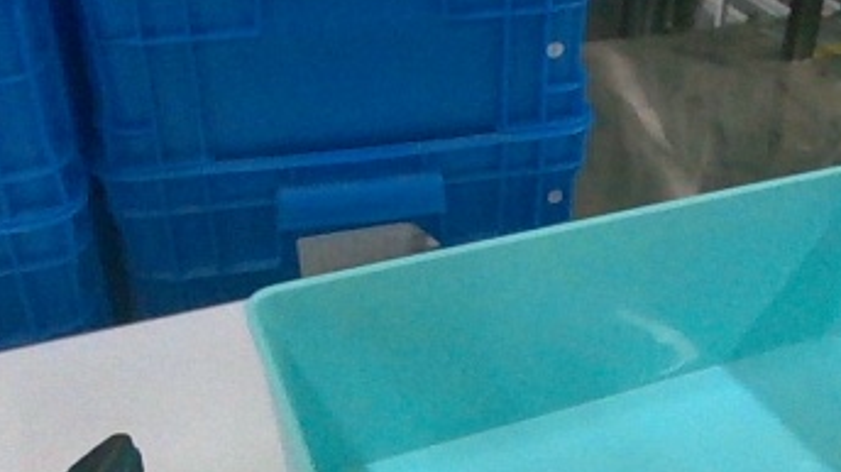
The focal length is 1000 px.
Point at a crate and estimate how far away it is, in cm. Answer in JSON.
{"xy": [262, 23], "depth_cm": 56.3}
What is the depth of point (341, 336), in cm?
40.9
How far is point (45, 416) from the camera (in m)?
0.474
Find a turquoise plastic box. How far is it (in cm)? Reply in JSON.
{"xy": [724, 390], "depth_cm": 48.8}
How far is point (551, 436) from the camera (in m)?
0.459
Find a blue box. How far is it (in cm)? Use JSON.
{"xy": [213, 236], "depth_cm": 61.6}
